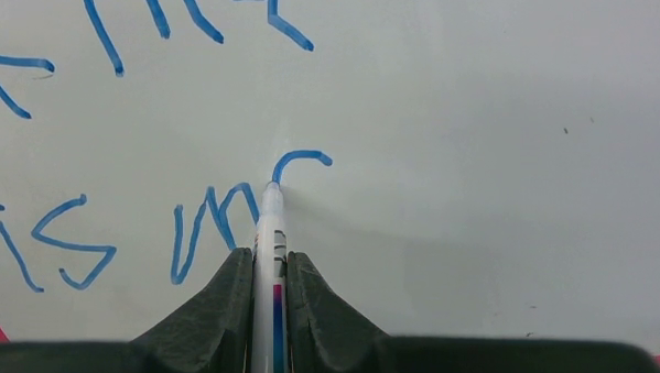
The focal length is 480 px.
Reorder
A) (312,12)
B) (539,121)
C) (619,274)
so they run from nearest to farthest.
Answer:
1. (312,12)
2. (539,121)
3. (619,274)

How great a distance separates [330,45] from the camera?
163 millimetres

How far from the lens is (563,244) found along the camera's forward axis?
0.671 feet

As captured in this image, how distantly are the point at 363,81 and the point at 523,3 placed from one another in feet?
0.182

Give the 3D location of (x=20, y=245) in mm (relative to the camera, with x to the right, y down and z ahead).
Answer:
(-135, 26, 194)

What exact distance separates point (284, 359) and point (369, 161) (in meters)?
0.097

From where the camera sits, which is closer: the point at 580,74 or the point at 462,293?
the point at 580,74

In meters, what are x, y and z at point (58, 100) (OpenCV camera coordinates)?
(-0.100, -0.032, 0.166)

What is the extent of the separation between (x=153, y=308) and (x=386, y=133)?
13.2cm

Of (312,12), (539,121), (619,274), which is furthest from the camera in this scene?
(619,274)

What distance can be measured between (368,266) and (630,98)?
11.2cm

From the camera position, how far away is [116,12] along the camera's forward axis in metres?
0.154

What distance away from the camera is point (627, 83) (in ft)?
0.571

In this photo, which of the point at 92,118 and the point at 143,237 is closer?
the point at 92,118

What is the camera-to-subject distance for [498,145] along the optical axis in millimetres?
183

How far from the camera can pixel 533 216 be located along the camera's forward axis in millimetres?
198

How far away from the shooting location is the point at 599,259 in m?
0.208

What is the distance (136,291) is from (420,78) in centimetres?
15.1

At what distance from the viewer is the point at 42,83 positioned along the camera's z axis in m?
0.163

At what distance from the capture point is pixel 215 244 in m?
0.198

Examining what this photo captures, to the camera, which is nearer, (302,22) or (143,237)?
(302,22)

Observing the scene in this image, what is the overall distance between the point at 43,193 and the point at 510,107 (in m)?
0.182

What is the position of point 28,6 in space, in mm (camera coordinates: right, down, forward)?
(-101, -61, 152)
